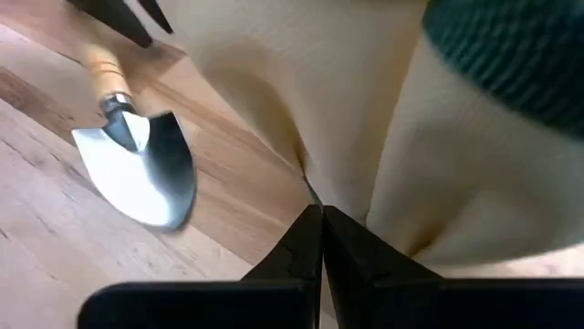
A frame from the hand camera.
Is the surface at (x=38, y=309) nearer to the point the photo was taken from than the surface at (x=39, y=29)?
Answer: Yes.
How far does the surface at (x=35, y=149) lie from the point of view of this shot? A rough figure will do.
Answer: From the viewpoint of this photo, the surface at (x=35, y=149) is 0.15m away.
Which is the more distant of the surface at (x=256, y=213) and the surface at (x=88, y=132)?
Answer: Between the surface at (x=256, y=213) and the surface at (x=88, y=132), the one lying at greater depth is the surface at (x=88, y=132).
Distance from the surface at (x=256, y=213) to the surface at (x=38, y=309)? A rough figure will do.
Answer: The straight-line distance between the surface at (x=38, y=309) and the surface at (x=256, y=213) is 0.09m.
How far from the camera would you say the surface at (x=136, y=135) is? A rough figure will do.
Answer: The surface at (x=136, y=135) has a depth from the camera of 0.15m.
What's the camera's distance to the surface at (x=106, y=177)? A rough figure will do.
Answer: The camera sees the surface at (x=106, y=177) at a depth of 0.14m.
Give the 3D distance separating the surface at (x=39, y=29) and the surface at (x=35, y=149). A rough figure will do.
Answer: The distance separating the surface at (x=39, y=29) and the surface at (x=35, y=149) is roughly 0.12m.
